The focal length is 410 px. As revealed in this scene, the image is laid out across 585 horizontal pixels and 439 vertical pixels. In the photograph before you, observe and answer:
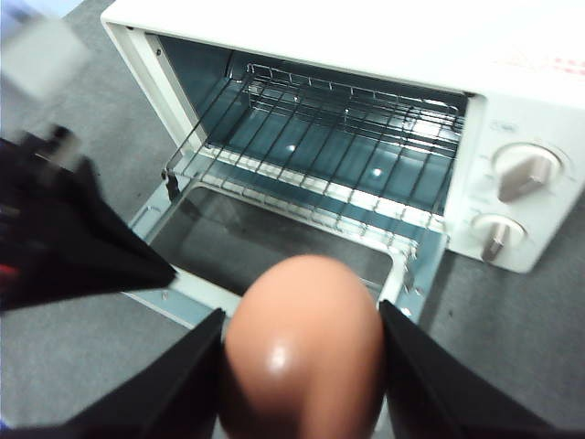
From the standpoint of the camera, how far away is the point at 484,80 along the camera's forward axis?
0.724 ft

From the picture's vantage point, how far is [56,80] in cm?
16.9

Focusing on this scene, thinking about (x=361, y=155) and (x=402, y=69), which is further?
(x=361, y=155)

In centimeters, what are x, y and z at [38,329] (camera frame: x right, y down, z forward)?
(-25.6, 11.0, 40.6)

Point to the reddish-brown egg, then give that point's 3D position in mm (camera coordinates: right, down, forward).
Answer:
[302, 347], at (0, 27, 87)

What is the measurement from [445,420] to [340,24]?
0.830 feet

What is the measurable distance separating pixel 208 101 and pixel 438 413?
41.0 centimetres

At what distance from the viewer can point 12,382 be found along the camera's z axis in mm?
381

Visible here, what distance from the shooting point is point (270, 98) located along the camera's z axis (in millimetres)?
484

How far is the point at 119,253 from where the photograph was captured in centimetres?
22.3

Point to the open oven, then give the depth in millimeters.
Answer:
(366, 37), 255 millimeters

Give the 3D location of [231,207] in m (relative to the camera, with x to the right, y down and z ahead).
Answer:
(-0.075, -0.012, 0.453)

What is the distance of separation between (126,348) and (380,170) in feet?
0.987

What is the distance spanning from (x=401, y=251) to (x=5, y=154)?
0.294 m

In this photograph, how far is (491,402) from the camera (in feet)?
0.235

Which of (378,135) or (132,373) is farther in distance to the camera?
(378,135)

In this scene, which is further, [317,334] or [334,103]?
[334,103]

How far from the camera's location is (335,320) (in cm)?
9.1

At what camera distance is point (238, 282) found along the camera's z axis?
402 millimetres
